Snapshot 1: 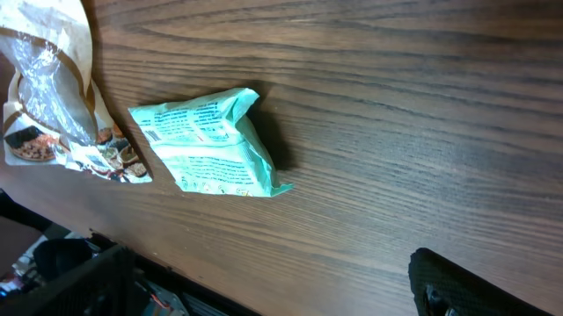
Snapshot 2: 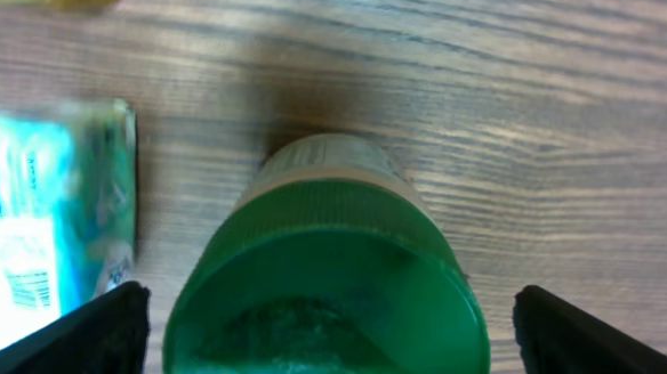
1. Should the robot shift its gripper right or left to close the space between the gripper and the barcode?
left
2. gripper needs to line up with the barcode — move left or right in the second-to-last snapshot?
left
